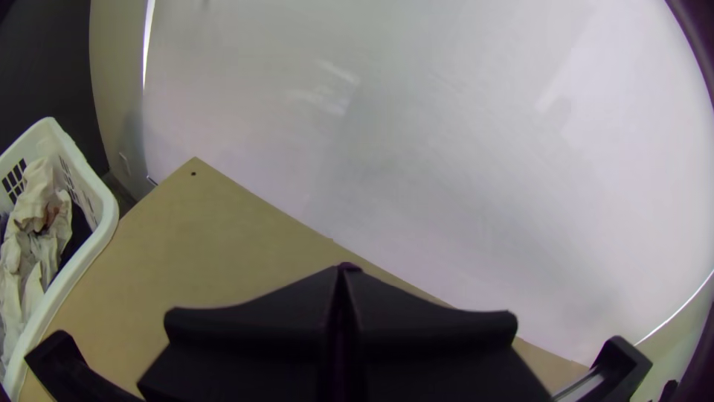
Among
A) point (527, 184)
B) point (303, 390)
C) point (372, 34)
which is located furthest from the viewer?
point (527, 184)

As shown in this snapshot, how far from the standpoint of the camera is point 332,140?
1.209ft

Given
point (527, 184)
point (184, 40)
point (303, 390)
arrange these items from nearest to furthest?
point (303, 390) < point (527, 184) < point (184, 40)

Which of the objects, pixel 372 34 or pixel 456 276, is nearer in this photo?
pixel 372 34

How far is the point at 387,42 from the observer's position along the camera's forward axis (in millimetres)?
259

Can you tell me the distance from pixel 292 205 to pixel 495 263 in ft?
1.278

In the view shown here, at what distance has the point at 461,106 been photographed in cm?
27.4

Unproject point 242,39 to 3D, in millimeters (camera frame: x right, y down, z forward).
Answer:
(-146, -252, 311)

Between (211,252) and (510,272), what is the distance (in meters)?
0.478

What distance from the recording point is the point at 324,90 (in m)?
0.326

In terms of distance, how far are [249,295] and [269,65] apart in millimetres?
309

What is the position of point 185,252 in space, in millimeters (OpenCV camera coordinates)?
(-160, 49, 231)

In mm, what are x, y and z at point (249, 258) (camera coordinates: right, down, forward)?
(-95, 56, 256)

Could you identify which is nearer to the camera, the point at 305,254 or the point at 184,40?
the point at 305,254

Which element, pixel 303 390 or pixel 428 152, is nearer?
pixel 303 390

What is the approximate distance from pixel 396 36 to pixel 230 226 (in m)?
0.295

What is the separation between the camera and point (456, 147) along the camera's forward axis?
30.7 centimetres

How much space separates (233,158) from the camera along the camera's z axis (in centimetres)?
46.3

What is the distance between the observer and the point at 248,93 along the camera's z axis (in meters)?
0.367

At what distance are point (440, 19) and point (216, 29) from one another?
1.109ft

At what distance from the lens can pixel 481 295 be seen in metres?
0.438

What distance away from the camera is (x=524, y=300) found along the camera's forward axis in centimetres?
40.7

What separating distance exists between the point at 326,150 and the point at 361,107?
89mm
